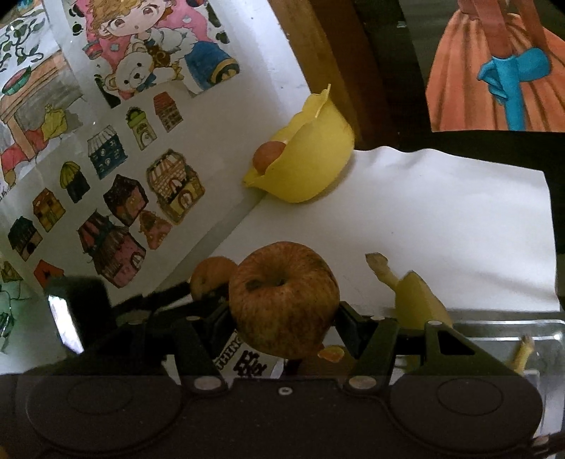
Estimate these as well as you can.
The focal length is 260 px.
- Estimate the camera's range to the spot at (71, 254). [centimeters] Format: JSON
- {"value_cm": 27.2}
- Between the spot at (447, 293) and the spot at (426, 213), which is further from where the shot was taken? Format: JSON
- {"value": "spot at (426, 213)"}
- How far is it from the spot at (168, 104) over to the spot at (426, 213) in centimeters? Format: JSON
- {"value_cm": 40.7}
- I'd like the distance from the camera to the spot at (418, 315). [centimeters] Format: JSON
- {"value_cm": 16.0}
